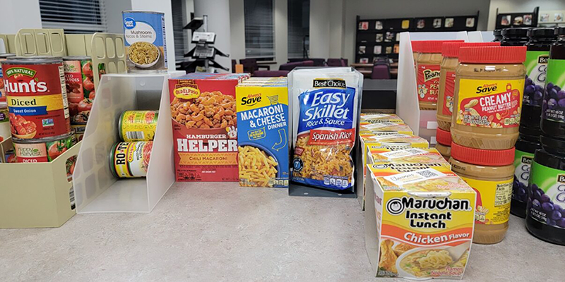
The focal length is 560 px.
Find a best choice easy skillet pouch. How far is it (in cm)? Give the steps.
Position in the image: (325, 127)
Edges: (323, 187), (326, 69)
Apparent size = √((326 − 323)² + (187 − 69)²) = 118 px
Physical size ≈ 19.6 cm
Distance = focal length × physical size ÷ apparent size = 560 × 19.6 ÷ 118 = 93.0 cm
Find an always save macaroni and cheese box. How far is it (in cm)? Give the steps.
Position in the image: (263, 133)
Edges: (260, 80), (263, 185)
Apparent size = √((263 − 260)² + (185 − 80)²) = 105 px
Physical size ≈ 18.1 cm
Distance = focal length × physical size ÷ apparent size = 560 × 18.1 ÷ 105 = 96.5 cm
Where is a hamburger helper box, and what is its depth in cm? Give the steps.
Position in the image: (205, 127)
Edges: (204, 73), (205, 180)
Apparent size = √((205 − 204)² + (180 − 73)²) = 107 px
Physical size ≈ 19.0 cm
Distance = focal length × physical size ÷ apparent size = 560 × 19.0 ÷ 107 = 99.4 cm
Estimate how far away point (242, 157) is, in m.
0.965
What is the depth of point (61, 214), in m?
0.842
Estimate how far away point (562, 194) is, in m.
0.749
